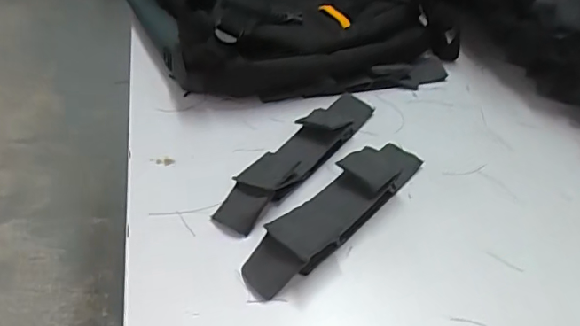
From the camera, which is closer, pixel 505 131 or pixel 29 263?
pixel 505 131

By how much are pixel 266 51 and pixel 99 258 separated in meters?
1.08

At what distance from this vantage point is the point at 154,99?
625 mm

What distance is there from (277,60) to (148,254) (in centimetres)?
26.7

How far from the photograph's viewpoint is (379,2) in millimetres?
664

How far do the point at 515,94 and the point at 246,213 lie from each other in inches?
14.96

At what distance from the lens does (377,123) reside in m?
0.58

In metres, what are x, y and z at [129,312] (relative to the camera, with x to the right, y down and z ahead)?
(-0.122, 0.113, 0.396)

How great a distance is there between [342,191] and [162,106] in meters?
0.26

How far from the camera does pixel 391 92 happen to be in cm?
64.1

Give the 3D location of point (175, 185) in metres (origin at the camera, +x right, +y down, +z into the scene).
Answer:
(-0.113, 0.022, 0.516)

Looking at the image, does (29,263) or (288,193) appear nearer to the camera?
(288,193)

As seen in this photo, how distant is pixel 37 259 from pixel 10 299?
148mm

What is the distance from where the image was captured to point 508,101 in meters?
0.62

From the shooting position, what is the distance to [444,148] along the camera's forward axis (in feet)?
1.81

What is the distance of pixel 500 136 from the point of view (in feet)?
1.86

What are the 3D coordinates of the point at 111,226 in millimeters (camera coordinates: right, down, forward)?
(-532, 189, 1558)

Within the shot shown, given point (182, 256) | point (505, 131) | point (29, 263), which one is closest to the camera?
point (182, 256)

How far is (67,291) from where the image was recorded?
140.5cm

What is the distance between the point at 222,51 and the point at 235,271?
0.25 m

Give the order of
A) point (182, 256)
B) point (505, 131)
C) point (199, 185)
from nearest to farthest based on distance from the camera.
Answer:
1. point (182, 256)
2. point (199, 185)
3. point (505, 131)

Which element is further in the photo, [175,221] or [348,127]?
[348,127]

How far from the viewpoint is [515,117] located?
1.957 feet
